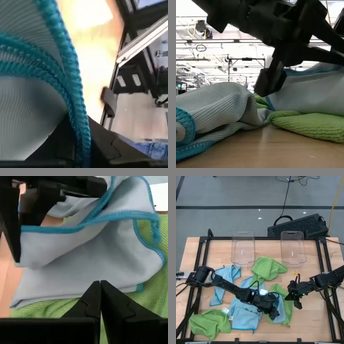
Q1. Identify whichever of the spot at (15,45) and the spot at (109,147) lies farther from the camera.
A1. the spot at (15,45)

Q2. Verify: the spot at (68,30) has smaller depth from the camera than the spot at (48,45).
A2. no

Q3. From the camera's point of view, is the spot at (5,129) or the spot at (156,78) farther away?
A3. the spot at (156,78)

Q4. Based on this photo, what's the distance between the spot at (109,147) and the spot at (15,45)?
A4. 6.5 centimetres

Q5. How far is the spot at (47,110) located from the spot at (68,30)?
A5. 15.3 centimetres

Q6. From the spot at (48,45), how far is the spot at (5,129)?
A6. 5.7 centimetres

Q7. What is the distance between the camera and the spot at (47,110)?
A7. 10.6 centimetres

